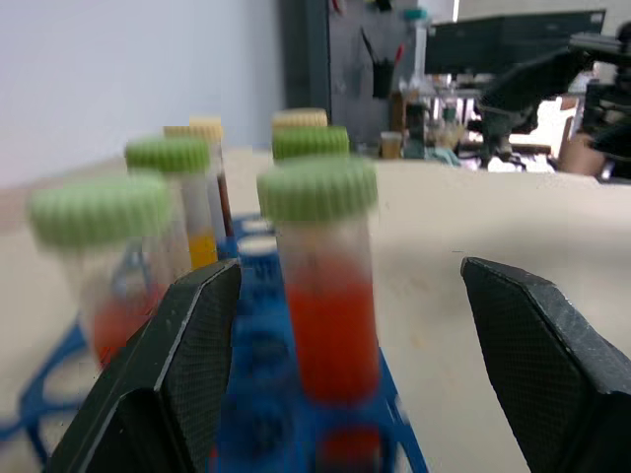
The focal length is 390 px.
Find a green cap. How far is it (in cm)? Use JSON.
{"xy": [318, 189], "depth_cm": 10.3}
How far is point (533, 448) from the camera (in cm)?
7.0
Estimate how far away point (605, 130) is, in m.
0.176
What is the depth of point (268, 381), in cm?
13.9
